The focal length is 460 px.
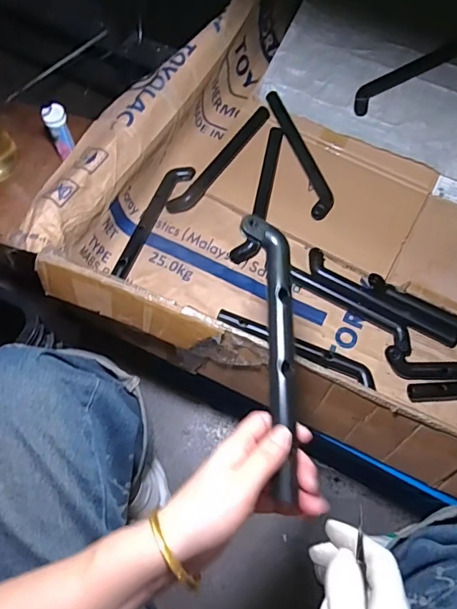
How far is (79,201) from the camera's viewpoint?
620 millimetres

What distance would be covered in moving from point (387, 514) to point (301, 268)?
0.462 meters

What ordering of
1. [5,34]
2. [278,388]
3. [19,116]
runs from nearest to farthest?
[278,388], [19,116], [5,34]

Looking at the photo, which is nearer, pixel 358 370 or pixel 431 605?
pixel 431 605

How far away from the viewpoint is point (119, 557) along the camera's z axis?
12.65 inches

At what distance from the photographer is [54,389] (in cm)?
43.8

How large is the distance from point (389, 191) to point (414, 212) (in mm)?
53

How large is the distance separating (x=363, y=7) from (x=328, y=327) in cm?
54.8

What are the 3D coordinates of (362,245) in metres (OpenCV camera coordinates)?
(0.211, -0.094, 0.730)

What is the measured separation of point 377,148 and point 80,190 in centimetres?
48.1

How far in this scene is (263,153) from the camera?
765 mm

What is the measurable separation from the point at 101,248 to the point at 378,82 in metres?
0.530

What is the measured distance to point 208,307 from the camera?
27.52 inches

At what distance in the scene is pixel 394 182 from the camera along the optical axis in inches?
29.91

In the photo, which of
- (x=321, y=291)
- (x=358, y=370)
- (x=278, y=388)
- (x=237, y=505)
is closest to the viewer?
(x=237, y=505)

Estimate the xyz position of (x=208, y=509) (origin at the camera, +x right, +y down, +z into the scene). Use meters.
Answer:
(-0.014, 0.144, 0.323)

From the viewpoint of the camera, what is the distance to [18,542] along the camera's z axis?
39.6cm

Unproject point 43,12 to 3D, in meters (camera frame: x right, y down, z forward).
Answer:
(-0.497, -0.784, 1.238)

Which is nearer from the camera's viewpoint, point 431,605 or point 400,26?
point 431,605

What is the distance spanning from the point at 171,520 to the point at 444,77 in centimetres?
77.7

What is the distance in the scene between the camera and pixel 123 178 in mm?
659

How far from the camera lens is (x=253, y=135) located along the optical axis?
773 millimetres

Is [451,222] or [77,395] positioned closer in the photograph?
[77,395]
